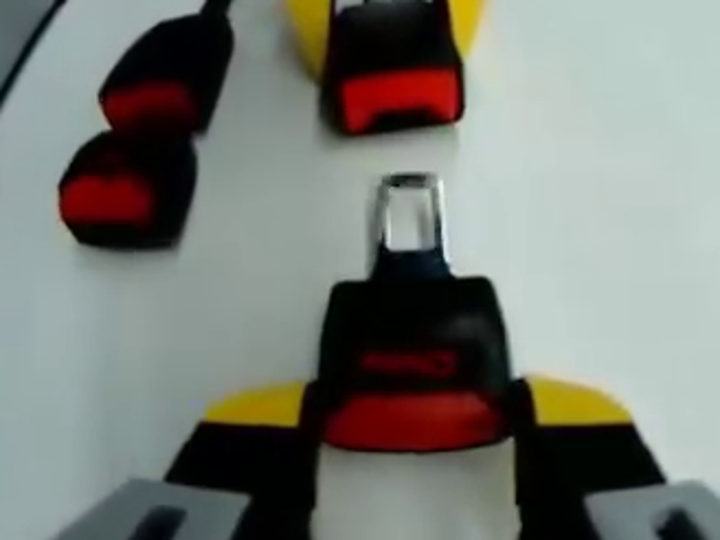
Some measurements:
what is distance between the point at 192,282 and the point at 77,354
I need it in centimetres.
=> 5.5 centimetres
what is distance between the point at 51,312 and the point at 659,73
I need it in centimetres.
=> 30.1 centimetres
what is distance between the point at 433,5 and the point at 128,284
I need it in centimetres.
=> 17.0 centimetres
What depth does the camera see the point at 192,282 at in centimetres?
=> 15.8 centimetres
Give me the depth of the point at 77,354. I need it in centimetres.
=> 14.8 centimetres
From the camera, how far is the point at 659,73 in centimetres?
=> 18.4 centimetres
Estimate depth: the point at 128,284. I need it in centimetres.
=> 16.0 centimetres
